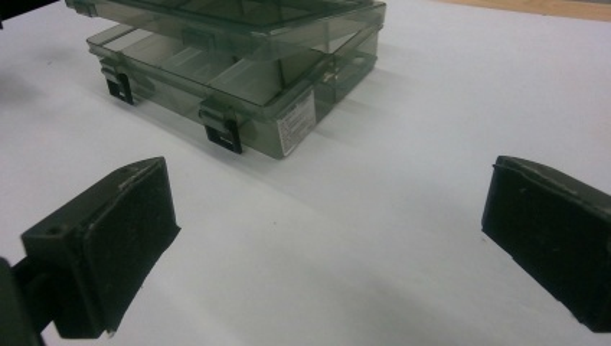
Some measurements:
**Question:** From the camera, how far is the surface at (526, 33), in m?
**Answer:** 0.275

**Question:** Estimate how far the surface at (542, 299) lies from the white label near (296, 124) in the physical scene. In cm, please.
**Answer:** 14.5

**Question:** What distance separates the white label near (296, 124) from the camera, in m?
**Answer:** 0.191

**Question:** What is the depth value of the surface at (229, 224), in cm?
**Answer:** 16.6

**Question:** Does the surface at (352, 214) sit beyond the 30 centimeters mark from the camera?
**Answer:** no

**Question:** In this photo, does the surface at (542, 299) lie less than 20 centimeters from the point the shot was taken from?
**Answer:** yes

